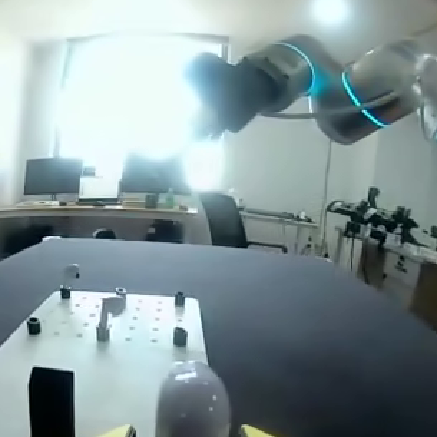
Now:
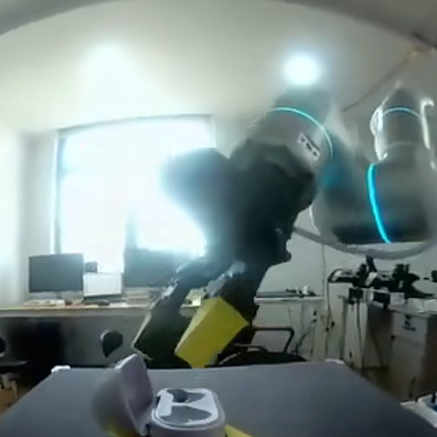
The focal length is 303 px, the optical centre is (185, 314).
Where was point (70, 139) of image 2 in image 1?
[80, 48]
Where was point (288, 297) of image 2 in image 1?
[285, 218]
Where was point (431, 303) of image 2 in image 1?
[427, 251]
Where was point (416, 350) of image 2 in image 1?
[405, 290]
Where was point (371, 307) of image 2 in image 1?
[367, 244]
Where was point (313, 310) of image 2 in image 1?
[308, 235]
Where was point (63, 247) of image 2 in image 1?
[62, 151]
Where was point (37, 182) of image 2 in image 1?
[41, 89]
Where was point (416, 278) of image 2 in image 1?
[414, 226]
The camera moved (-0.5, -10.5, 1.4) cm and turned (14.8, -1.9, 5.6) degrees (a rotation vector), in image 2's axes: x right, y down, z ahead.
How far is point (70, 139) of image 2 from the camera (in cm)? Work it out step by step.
In image 1: (80, 48)
Lens distortion: too large to triangulate
Estimated depth ≈ 263.2 cm
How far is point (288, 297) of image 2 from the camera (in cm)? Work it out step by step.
In image 1: (285, 218)
Lens distortion: too large to triangulate
Estimated depth ≈ 234.8 cm
